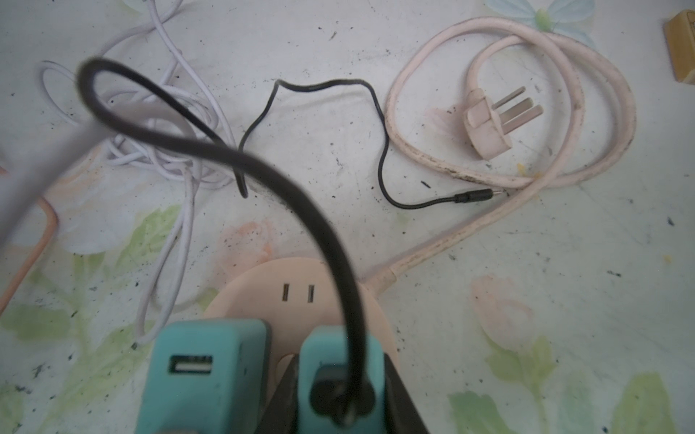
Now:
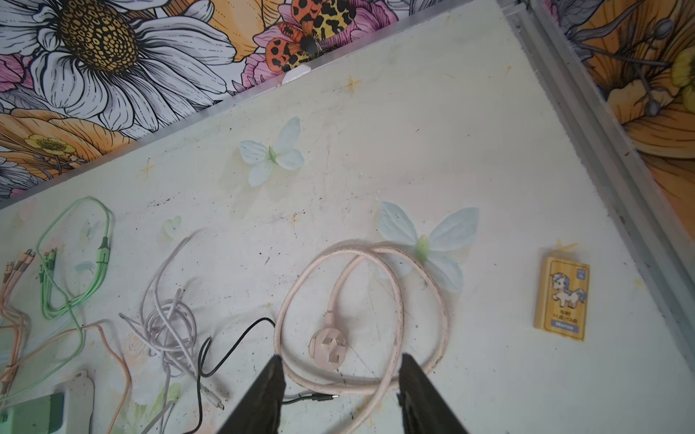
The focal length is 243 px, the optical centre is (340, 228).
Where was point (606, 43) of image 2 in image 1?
out of view
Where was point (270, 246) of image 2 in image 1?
[334, 21]
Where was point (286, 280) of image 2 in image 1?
[369, 56]
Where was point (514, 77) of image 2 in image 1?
out of view
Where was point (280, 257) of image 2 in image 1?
[354, 32]
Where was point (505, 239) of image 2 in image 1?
[626, 11]
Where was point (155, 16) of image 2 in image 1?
out of view
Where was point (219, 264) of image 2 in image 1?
[247, 41]
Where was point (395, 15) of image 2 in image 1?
out of view
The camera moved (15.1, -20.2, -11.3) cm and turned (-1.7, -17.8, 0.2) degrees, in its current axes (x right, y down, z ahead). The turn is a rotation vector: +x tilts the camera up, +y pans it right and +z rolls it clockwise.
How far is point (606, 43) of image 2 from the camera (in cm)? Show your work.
Same point in image 1: out of view, so can't triangulate
Depth by eye: about 27.3 cm
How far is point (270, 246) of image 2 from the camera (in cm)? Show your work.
Same point in image 1: (334, 21)
Lens distortion: small, but non-square pixels can throw off triangulation
Depth by eye: about 31.6 cm
